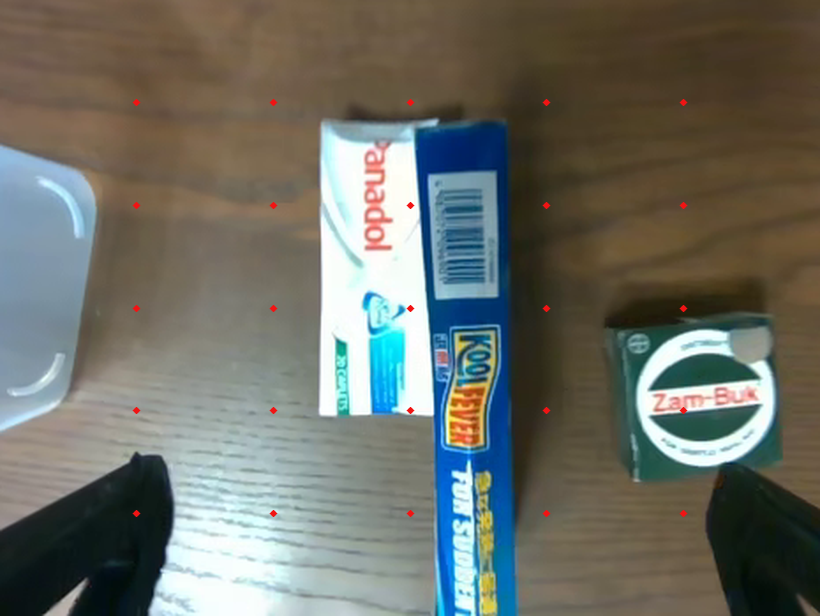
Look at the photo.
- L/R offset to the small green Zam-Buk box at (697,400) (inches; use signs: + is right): 4.1
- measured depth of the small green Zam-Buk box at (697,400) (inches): 9.1
